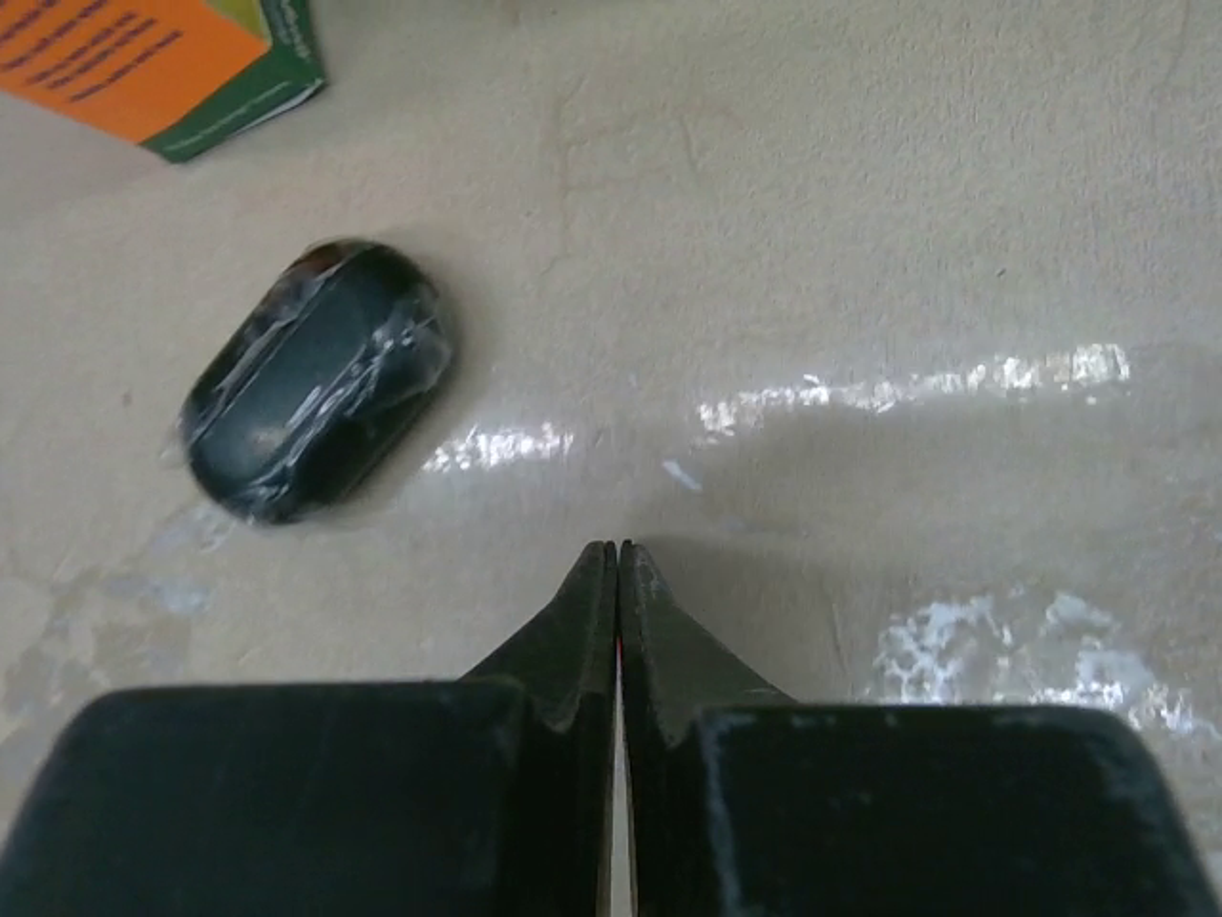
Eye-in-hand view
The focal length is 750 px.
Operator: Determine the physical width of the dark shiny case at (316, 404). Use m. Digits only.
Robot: 0.037
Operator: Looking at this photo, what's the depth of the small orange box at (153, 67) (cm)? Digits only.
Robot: 14.7
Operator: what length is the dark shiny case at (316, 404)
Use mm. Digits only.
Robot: 63
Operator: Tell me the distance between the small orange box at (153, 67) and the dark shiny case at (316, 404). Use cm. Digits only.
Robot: 7.5
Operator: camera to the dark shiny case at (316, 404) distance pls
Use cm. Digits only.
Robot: 14.6
